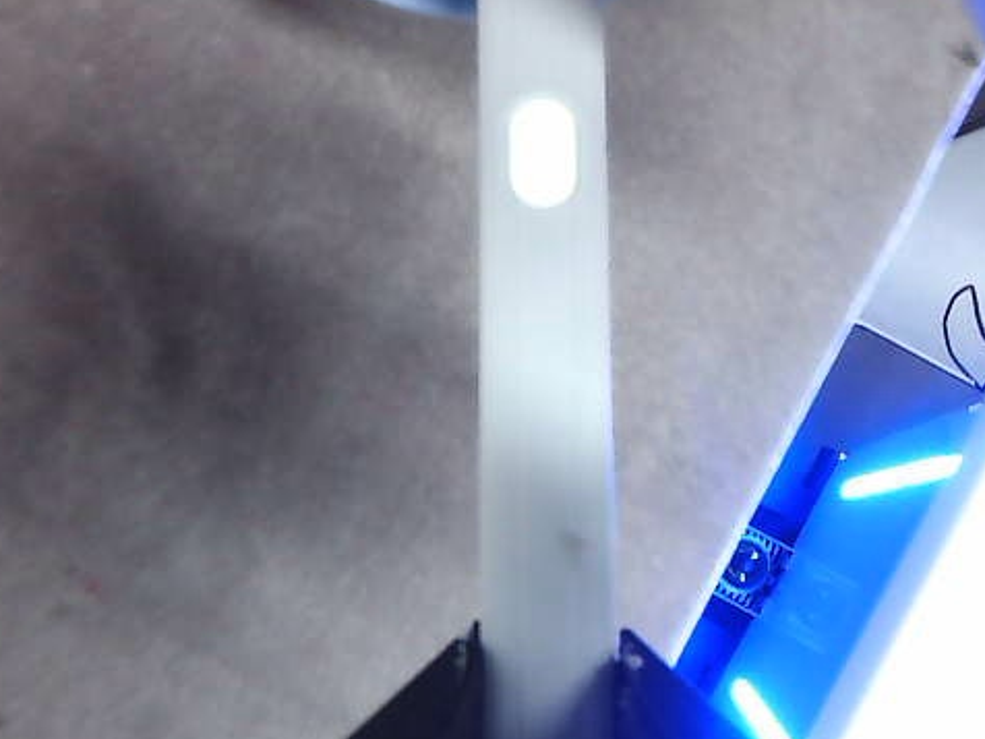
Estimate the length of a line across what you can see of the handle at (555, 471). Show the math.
True span ≈ 1.7 cm
Opposite edges: (478, 472), (612, 471)
Span in the image = √((612 − 478)² + (472 − 471)²) = 134 px
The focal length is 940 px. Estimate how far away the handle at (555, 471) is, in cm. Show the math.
Distance = focal length × true span ÷ span in the image = 940 × 1.7 ÷ 134 = 11.9 cm
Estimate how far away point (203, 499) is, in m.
0.253
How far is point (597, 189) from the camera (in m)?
0.116
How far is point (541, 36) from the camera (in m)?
0.117
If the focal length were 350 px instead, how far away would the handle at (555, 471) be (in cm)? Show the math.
Distance = focal length × true span ÷ span in the image = 350 × 1.7 ÷ 134 = 4.4 cm
